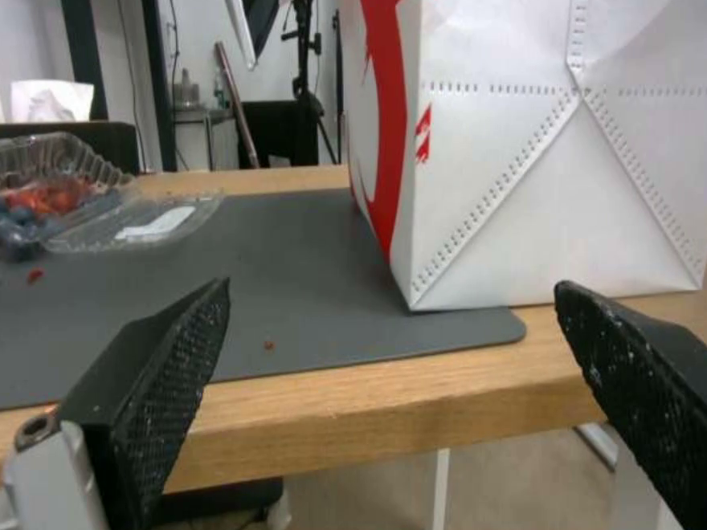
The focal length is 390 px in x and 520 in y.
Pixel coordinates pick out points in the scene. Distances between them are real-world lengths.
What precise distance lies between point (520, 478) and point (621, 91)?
4.036 ft

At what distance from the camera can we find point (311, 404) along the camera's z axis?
164mm

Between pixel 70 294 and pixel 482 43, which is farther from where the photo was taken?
pixel 70 294

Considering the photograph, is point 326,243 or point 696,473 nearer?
point 696,473

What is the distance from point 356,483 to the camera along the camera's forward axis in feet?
3.92

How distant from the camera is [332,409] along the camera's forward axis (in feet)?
0.53

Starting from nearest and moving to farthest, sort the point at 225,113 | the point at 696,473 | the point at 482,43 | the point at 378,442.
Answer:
the point at 696,473, the point at 378,442, the point at 482,43, the point at 225,113

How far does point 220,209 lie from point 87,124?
0.32 meters

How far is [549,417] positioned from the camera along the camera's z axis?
0.555 feet

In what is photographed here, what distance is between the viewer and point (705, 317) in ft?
0.70

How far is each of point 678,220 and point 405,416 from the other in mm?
195

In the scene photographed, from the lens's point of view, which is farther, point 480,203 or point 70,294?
point 70,294

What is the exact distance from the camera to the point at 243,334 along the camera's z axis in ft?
0.71

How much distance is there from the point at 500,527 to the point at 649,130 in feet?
3.55

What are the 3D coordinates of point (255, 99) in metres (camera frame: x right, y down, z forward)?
(-0.646, -0.816, 2.576)

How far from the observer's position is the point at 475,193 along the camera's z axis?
212 millimetres

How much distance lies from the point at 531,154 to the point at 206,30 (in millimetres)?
2614

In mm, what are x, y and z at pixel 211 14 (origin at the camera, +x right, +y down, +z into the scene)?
(-871, -1152, 2390)

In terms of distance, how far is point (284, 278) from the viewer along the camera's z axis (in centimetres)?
28.5

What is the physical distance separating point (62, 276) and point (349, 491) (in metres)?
1.02

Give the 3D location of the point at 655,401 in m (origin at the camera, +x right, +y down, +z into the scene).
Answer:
(0.064, 0.022, 0.080)

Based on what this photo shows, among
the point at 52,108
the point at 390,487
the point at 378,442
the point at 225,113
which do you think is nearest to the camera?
the point at 378,442

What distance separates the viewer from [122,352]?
0.269 feet
